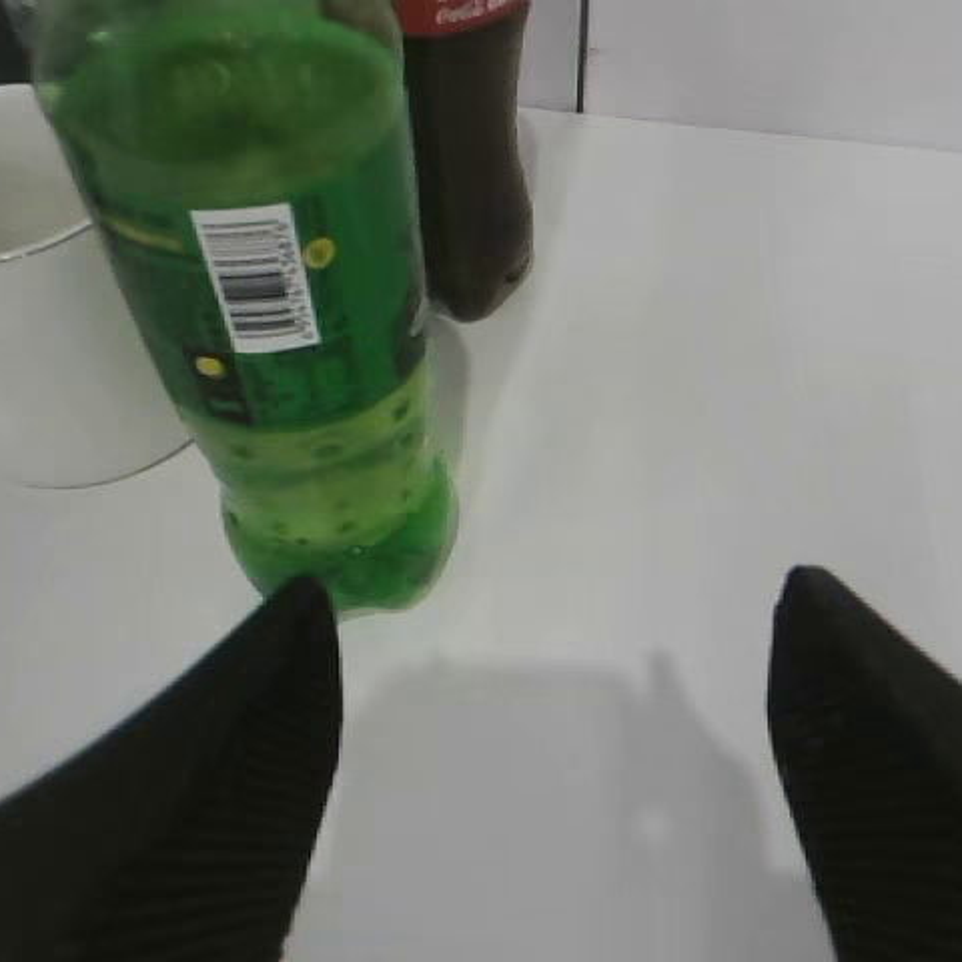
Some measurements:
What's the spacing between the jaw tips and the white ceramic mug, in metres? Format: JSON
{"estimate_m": 0.182}
